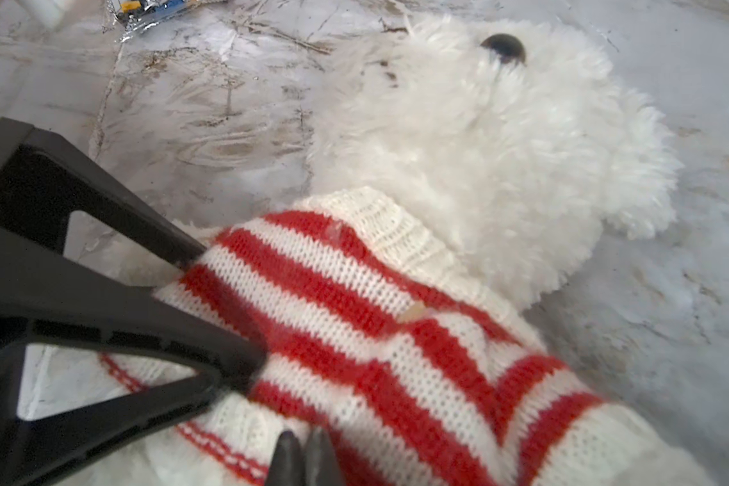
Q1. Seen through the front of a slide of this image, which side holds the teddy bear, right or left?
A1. right

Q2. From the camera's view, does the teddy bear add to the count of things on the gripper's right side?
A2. yes

